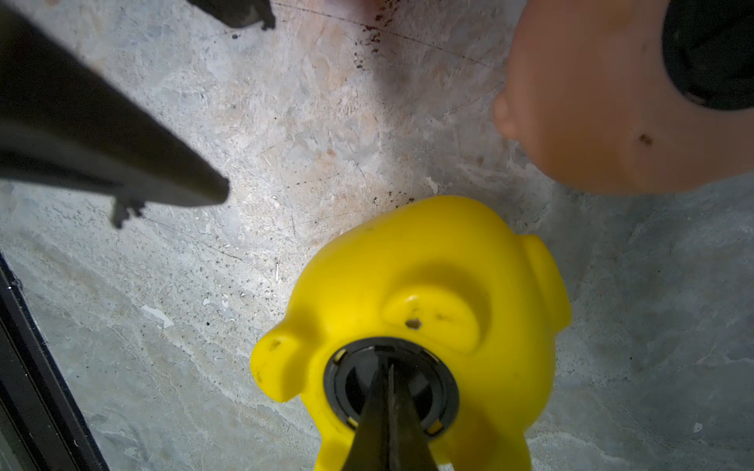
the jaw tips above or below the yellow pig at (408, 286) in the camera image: below
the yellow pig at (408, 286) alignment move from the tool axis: 0.007 m right; 0.041 m up
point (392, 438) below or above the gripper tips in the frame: below
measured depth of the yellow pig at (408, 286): 0.076 m
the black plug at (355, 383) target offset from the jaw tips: 0.010 m left; 0.002 m up; 0.002 m back
